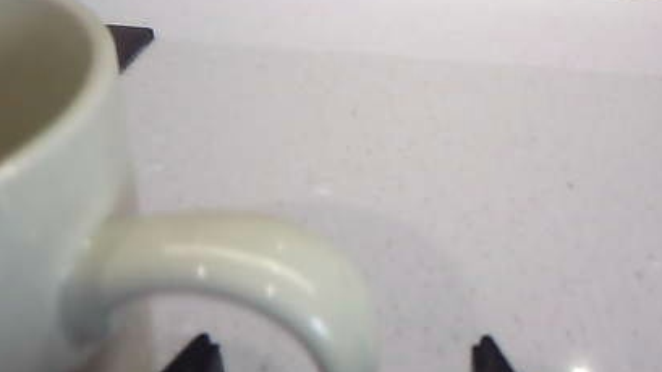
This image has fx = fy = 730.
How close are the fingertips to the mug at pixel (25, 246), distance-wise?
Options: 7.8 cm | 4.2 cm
4.2 cm
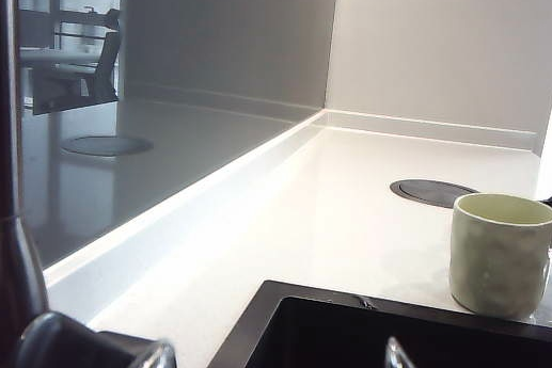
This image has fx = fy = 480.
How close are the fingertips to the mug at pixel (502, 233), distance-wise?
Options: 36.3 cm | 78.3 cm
36.3 cm
